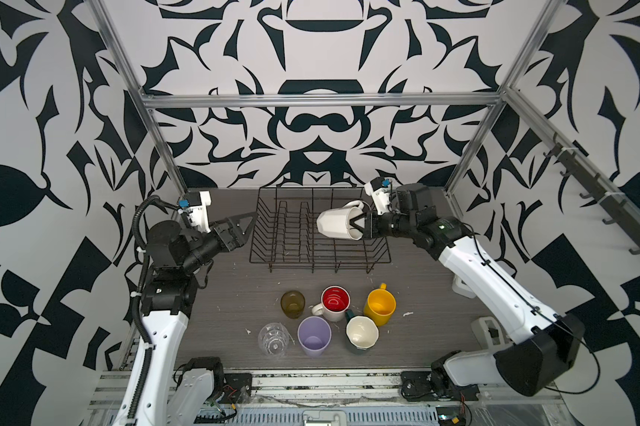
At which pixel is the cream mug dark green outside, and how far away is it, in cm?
(362, 333), 84.2 cm
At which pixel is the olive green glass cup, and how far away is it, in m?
(292, 303), 0.892 m
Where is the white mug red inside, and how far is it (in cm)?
(335, 299), 89.7 cm
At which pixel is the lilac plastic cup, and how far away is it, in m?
(314, 332), 0.733 m
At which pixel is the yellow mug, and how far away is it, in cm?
(380, 303), 88.2 cm
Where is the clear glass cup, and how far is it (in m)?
(273, 338), 0.836 m
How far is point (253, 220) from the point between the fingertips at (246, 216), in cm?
5.6
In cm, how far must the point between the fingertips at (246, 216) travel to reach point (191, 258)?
16.4
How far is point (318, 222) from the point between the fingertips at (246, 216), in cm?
19.7
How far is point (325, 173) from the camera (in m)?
1.223
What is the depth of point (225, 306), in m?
0.902
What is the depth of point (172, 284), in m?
0.511
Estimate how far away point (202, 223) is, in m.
0.599
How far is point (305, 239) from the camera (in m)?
0.999
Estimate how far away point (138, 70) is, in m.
0.891
